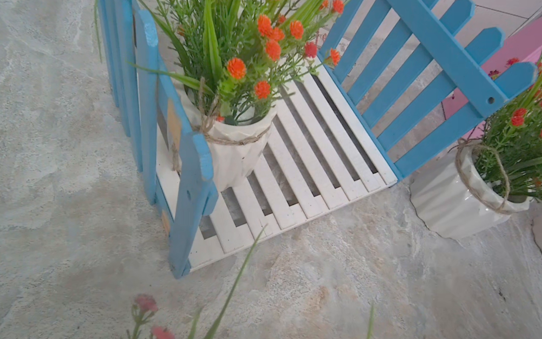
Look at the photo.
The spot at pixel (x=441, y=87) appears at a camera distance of 0.30 m.
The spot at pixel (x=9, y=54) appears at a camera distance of 0.29 m.
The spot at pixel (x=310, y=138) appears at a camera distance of 0.36 m.
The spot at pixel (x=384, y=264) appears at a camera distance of 0.31 m.
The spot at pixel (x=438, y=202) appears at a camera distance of 0.34 m.
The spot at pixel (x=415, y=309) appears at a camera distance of 0.30 m.
